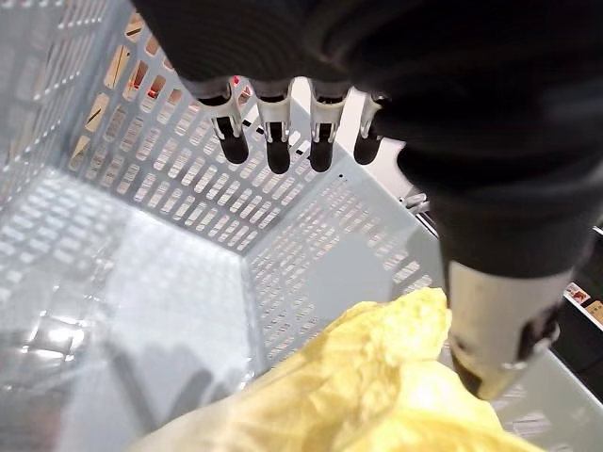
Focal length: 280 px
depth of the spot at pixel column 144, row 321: 24cm
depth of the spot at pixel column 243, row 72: 8cm
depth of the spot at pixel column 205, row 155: 29cm
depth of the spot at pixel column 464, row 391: 12cm
